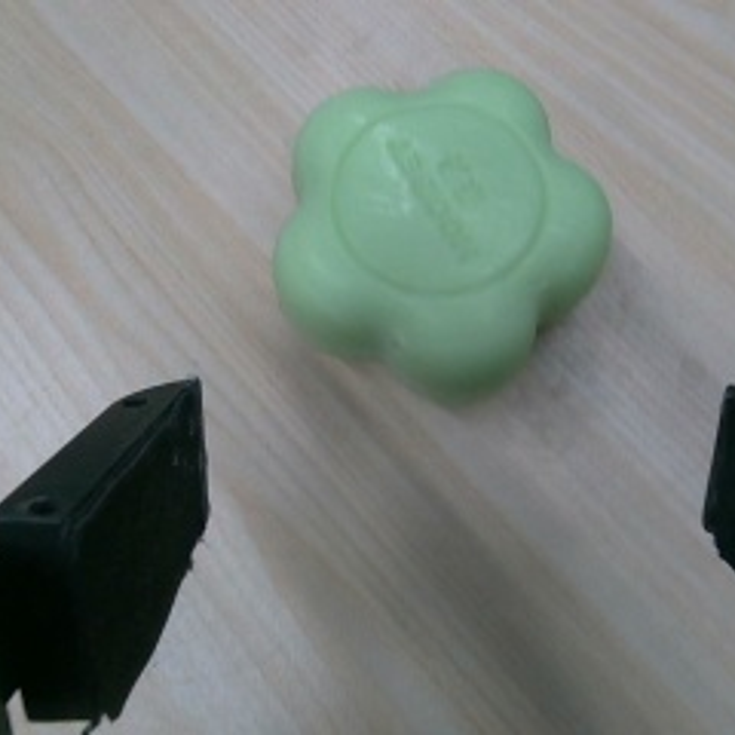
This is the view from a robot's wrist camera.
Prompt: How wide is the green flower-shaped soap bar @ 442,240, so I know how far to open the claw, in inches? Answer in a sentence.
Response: The green flower-shaped soap bar @ 442,240 is roughly 2.4 inches across.

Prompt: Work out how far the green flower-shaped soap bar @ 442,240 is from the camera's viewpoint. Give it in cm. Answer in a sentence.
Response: The distance between the lens and the green flower-shaped soap bar @ 442,240 is 11.8 centimeters.

